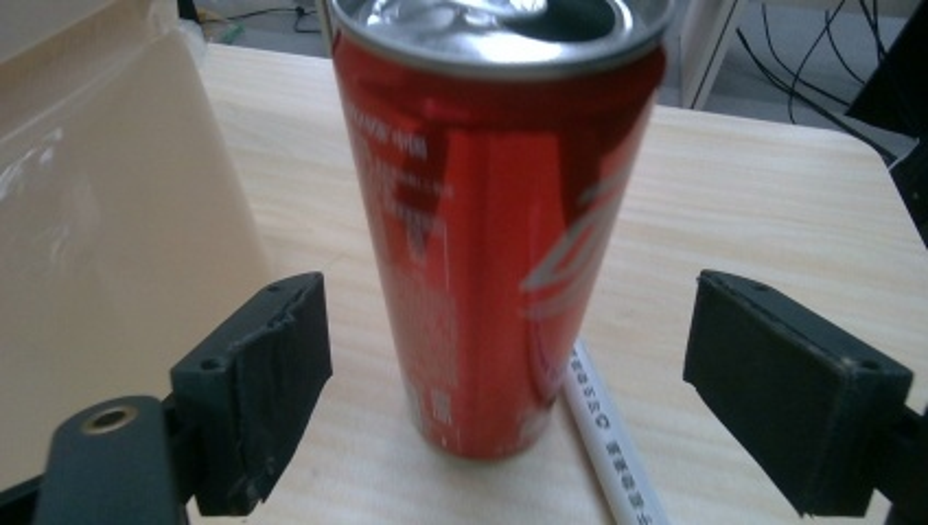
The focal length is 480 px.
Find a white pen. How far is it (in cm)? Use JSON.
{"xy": [629, 493], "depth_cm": 15.4}
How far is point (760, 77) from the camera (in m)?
1.618
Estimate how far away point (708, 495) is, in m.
0.164
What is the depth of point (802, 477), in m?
0.068
